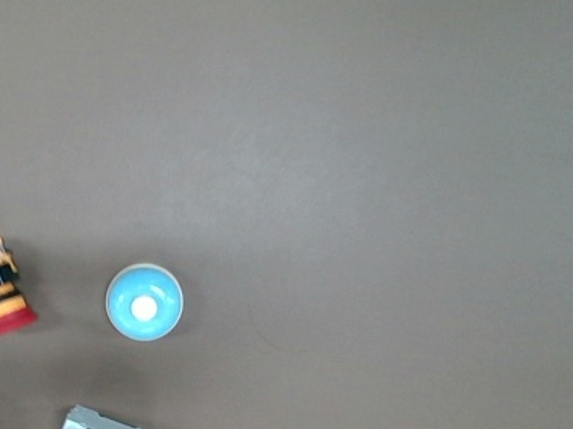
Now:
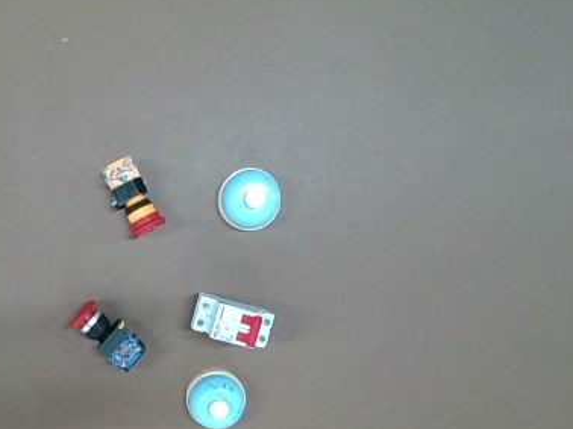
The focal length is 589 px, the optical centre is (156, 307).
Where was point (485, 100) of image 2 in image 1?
[448, 211]
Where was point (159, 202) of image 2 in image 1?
[35, 291]
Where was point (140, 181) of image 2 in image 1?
[7, 268]
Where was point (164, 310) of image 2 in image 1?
[32, 420]
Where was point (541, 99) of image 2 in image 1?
[516, 217]
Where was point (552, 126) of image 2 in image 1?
[525, 251]
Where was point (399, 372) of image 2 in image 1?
out of view
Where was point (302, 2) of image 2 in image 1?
[233, 66]
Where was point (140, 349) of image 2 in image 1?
out of view
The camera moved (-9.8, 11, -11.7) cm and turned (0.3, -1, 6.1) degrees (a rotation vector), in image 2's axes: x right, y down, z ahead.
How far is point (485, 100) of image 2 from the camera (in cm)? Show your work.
In image 1: (448, 211)
Lens distortion: small
Without the rotation = (448, 211) rotated by (-0.3, 1, -6.1) degrees = (449, 182)
Disparity in y = 182 - 100 = 82 px
Pixels from centre = 182 - 307 = -125 px
Depth = (focal length × move down - pixels from centre × move ahead) / disparity = (589 × 11 - (-125) × (-11.7)) / 82 = (6479 - 1462.5) / 82 = 5016.5 / 82 = 61.2 cm
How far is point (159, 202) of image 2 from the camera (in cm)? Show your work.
In image 1: (35, 291)
Lens distortion: small
Without the rotation = (35, 291) rotated by (-0.3, 1, -6.1) degrees = (45, 306)
Disparity in x = 45 - 159 = -114 px
Pixels from centre = 45 - 156 = -111 px
Depth = (focal length × move right - pixels from centre × move ahead) / disparity = (589 × (-9.8) - (-111) × (-11.7)) / (-114) = (-5772.2 - 1298.7) / (-114) = -7070.9 / (-114) = 62.0 cm
